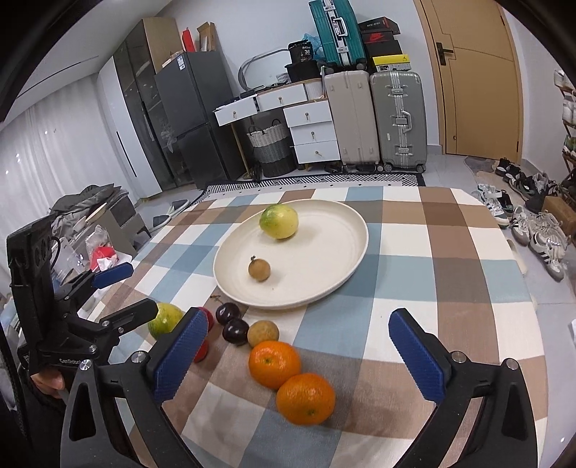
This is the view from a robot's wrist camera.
Pixel (379, 424) appears at a camera distance of 0.135 m.
Pixel (205, 87) sits deeper in the scene than pixel (243, 396), by 1.550 m.
Pixel (428, 290) sits 0.228 m from the camera.
